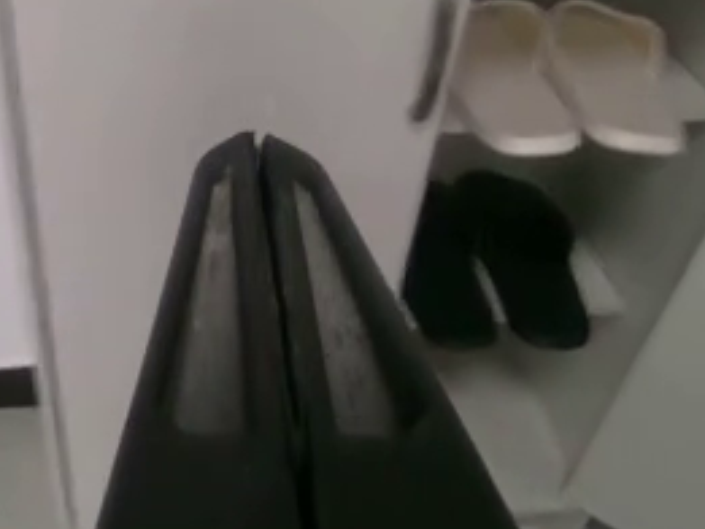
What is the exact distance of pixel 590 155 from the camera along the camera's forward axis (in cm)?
84.4

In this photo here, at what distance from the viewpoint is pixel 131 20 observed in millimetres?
417

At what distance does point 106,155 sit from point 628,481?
0.587 meters

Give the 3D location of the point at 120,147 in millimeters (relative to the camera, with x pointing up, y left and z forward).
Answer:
(64, 127, 466)

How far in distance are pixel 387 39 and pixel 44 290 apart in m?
0.250

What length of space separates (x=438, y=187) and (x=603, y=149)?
0.466 ft

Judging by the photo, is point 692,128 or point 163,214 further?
point 692,128

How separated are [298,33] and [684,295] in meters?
0.396

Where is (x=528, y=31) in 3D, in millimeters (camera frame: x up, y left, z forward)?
(167, -120, 654)

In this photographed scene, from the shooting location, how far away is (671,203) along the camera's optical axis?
0.738 meters

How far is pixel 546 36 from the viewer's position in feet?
2.146

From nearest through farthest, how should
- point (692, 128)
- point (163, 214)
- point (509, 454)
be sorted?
point (163, 214) < point (692, 128) < point (509, 454)

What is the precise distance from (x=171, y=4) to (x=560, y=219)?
0.490 metres

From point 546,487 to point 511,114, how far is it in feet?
1.485

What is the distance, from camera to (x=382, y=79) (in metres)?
0.489

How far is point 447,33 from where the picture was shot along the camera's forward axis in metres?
0.470

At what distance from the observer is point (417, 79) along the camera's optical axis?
49.5 centimetres

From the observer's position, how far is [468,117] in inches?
23.85

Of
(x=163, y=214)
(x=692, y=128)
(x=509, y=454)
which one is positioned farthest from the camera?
(x=509, y=454)

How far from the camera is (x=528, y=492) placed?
2.986 ft

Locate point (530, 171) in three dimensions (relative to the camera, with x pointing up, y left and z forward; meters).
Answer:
(0.094, -0.170, 0.926)

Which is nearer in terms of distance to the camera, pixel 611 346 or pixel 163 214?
pixel 163 214
